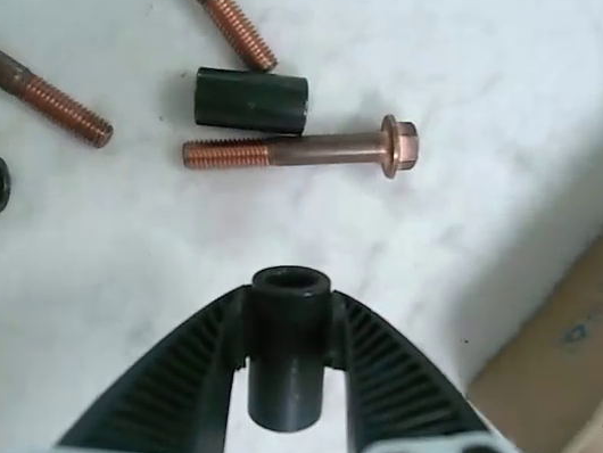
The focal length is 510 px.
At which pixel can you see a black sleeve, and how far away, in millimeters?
[289,348], 118 millimeters

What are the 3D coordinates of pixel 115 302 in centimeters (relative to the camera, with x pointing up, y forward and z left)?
(-2.4, 16.6, 6.0)

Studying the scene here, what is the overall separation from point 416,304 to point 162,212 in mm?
90

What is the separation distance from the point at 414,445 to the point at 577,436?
0.252 ft

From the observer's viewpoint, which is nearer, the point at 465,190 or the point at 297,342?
the point at 297,342

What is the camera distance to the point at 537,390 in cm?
15.1

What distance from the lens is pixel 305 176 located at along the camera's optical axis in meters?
0.166

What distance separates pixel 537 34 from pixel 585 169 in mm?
47

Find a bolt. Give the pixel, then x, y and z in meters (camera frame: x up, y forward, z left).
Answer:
[310, 149], at (0.023, 0.155, -0.003)

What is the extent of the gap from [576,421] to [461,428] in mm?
70

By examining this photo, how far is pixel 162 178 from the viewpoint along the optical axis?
0.163 metres

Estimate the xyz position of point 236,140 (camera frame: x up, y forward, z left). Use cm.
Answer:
(2.6, 15.6, 2.0)

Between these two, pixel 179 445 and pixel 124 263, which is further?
pixel 124 263

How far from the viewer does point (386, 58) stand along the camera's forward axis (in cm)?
16.4

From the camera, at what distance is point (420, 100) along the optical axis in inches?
6.52

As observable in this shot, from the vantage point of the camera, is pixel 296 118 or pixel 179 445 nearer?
pixel 179 445

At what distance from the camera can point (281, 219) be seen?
16.7 cm

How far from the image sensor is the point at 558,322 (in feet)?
0.542

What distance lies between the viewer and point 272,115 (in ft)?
0.490
